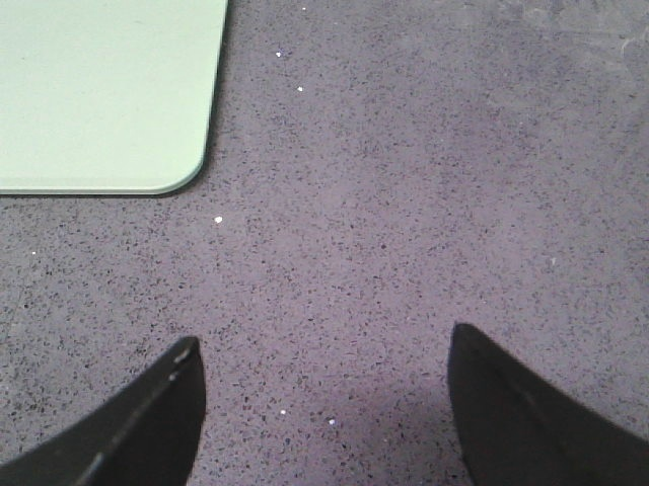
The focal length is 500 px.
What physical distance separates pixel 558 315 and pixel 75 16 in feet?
1.58

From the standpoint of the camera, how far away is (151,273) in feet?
1.08

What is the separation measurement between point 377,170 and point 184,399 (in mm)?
300

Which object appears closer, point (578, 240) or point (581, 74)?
point (578, 240)

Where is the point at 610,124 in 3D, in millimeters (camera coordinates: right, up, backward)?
(232, 86, -404)

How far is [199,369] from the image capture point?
106mm

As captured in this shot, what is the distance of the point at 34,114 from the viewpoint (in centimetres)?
40.3

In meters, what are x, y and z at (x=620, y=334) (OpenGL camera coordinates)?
(0.184, -0.064, -0.310)

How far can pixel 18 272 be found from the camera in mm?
330

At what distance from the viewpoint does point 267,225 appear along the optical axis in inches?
13.82

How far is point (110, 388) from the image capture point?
291mm

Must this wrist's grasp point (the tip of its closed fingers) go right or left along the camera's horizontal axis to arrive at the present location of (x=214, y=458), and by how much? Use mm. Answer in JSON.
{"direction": "left", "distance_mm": 61}

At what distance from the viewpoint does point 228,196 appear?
0.36 m

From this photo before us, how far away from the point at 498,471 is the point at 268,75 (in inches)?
15.53

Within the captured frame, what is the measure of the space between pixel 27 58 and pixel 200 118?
0.587 ft

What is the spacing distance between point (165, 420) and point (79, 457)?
0.02 meters

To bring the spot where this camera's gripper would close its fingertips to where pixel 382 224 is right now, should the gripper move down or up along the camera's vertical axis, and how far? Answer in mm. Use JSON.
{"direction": "up", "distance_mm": 37}

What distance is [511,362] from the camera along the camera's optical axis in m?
0.09

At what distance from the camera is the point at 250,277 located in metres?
0.33

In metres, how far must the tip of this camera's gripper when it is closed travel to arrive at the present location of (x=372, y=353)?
0.19

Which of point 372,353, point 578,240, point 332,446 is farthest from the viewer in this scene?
point 578,240

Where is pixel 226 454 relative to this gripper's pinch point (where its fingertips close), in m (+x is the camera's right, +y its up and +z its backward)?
(-0.054, -0.089, -0.156)

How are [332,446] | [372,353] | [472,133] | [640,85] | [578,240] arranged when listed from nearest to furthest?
[332,446] < [372,353] < [578,240] < [472,133] < [640,85]

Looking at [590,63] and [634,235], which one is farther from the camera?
[590,63]

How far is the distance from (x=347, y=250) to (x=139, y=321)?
0.462ft

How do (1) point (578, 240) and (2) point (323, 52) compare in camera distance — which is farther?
(2) point (323, 52)

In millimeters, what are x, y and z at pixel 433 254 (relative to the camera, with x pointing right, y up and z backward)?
(76, -16, -339)
